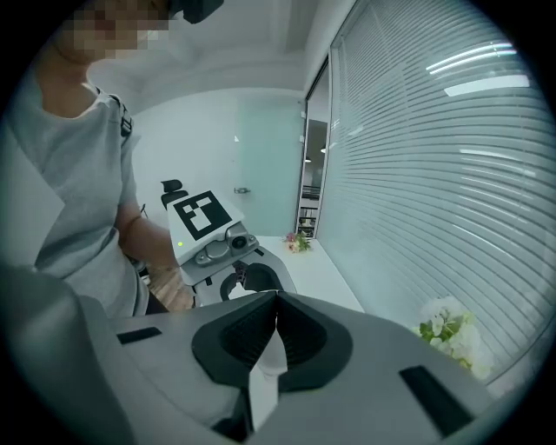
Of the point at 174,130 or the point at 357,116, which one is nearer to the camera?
the point at 357,116

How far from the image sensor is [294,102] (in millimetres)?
1403

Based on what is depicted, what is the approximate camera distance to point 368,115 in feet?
1.334

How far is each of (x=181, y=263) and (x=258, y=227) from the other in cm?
183.0

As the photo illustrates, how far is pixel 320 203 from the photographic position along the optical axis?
94.2cm

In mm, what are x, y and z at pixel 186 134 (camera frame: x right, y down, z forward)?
(-1355, -1290, 1472)

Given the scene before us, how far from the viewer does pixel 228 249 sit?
0.152 metres

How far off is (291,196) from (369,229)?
1412 millimetres

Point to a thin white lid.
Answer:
(268,369)

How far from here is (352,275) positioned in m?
0.530

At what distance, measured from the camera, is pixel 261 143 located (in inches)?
61.98

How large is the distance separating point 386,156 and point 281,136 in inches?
60.32

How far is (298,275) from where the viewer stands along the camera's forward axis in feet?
1.886

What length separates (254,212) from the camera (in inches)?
73.51

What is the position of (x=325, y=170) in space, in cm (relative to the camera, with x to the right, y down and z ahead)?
(32.8, -36.3, 86.3)

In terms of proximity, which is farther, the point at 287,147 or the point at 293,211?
the point at 293,211

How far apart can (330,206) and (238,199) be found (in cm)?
136.7

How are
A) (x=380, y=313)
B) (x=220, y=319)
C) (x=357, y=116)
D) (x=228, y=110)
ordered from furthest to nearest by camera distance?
(x=228, y=110), (x=357, y=116), (x=380, y=313), (x=220, y=319)
